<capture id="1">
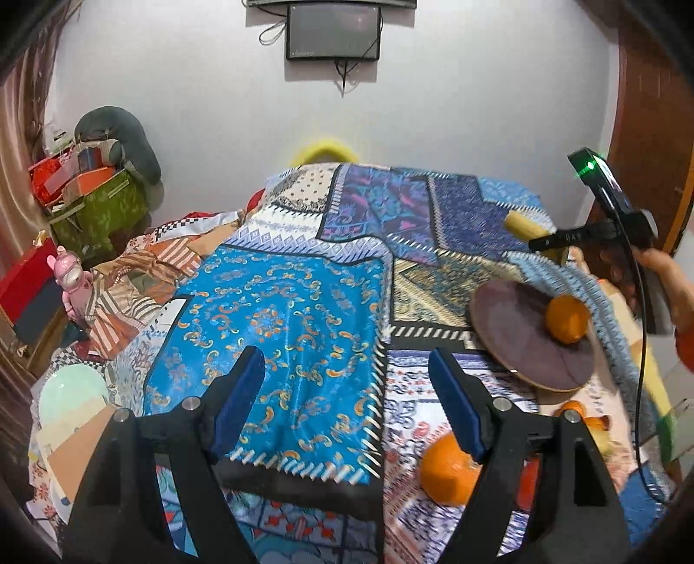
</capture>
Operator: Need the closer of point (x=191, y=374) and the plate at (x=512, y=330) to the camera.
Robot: Point (x=191, y=374)
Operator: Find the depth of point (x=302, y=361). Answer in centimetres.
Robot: 21.9 cm
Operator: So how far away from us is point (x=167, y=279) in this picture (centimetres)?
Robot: 56.4 cm
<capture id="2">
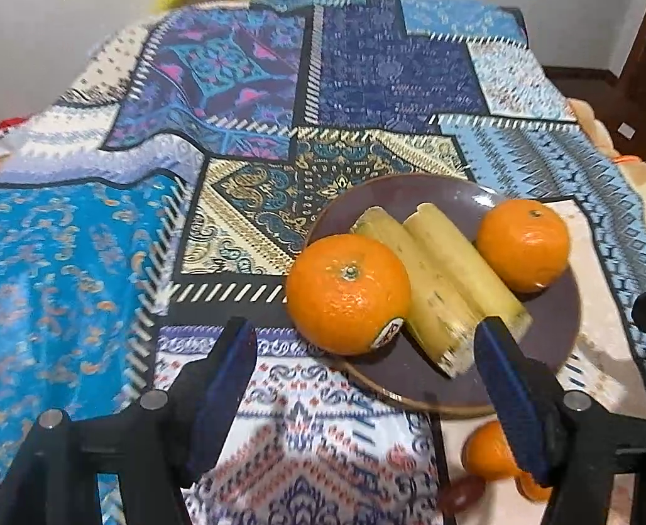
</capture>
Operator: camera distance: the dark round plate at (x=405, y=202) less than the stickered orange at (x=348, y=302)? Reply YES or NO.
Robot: NO
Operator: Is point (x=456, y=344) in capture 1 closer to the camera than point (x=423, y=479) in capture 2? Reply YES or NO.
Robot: NO
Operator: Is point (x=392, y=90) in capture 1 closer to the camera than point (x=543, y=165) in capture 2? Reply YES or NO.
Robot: NO
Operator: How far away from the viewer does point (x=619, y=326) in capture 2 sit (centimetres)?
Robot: 23.1 cm
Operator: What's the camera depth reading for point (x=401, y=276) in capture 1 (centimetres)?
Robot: 34.9 cm
